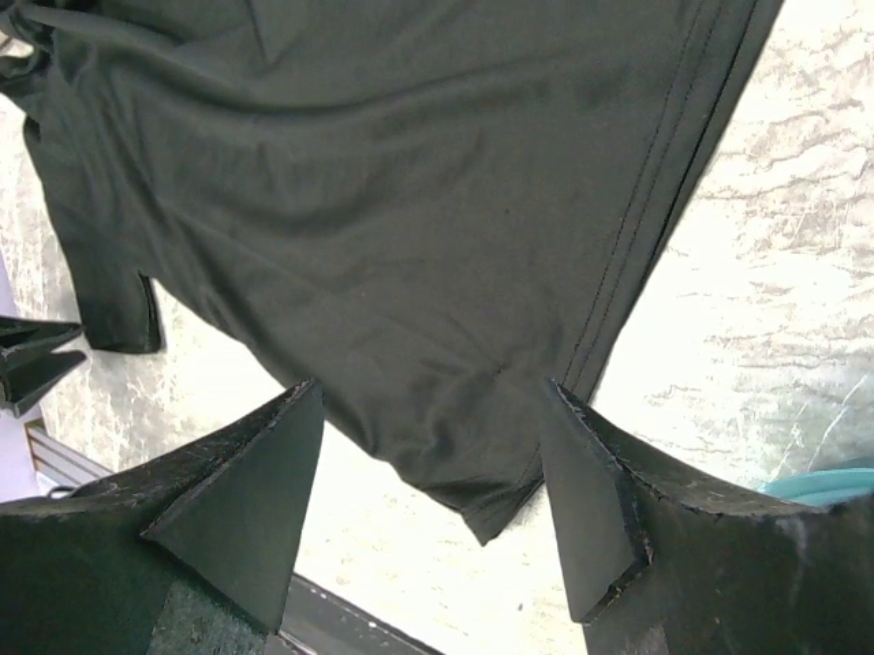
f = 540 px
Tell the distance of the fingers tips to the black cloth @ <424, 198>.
16.9 centimeters
